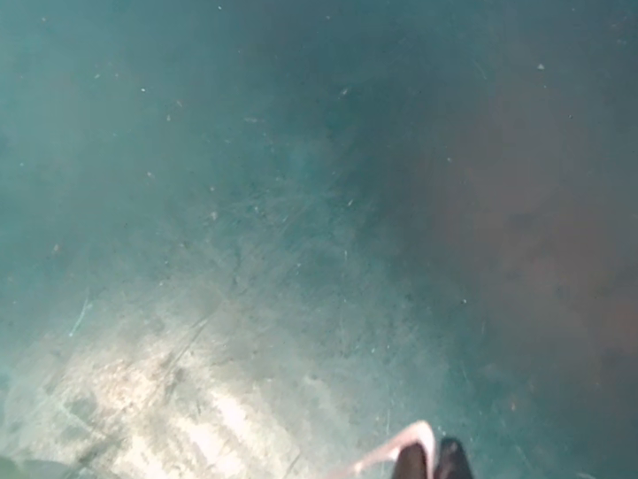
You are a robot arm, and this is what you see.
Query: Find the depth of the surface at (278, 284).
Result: 20.0cm
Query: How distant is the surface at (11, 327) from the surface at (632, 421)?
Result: 19.7cm
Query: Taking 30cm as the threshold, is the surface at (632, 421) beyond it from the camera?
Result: no
